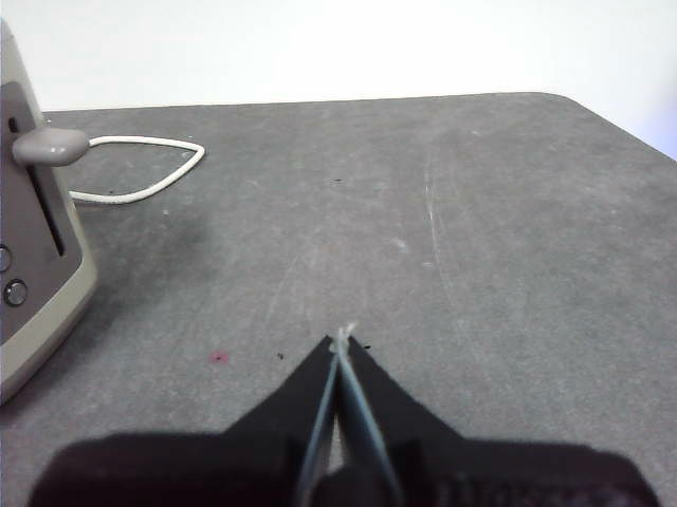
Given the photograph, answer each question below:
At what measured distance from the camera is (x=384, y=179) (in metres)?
0.492

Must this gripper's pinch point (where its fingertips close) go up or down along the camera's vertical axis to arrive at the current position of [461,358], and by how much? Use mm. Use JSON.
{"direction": "down", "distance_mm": 38}

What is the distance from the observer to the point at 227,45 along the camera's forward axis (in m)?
0.665

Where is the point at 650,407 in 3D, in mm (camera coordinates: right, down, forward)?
(162, 83, 256)

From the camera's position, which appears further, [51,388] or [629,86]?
[629,86]

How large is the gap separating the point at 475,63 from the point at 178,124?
1.416 feet

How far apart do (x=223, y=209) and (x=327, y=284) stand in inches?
5.93

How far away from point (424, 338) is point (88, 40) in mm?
629

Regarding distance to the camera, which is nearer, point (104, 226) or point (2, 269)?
point (2, 269)

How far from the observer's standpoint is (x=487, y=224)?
414 millimetres

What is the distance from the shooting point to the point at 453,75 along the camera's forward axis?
27.98 inches

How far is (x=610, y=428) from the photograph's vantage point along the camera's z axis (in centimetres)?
24.5

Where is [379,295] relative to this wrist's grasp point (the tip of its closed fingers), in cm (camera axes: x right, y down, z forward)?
(2.3, 0.5, 20.1)

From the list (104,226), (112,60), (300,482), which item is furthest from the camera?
(112,60)

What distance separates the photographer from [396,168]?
512 mm

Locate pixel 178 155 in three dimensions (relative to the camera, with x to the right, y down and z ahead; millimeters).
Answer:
(-191, -109, 543)

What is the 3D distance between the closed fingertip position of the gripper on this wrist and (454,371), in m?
0.162

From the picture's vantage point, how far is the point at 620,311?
1.048 feet

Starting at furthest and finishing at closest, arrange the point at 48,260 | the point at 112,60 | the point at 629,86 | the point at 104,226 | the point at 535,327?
the point at 629,86
the point at 112,60
the point at 104,226
the point at 535,327
the point at 48,260

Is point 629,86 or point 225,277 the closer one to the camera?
point 225,277

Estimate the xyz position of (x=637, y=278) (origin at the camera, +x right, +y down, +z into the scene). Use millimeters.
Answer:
(211, 19, 348)

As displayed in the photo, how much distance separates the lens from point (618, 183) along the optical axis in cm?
47.7

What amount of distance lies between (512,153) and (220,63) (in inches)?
16.49

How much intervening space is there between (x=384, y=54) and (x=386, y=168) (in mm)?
262

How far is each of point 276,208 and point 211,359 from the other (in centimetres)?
18.9

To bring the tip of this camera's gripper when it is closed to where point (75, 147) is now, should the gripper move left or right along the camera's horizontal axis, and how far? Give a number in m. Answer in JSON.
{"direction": "left", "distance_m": 0.137}

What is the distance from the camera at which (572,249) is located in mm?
380
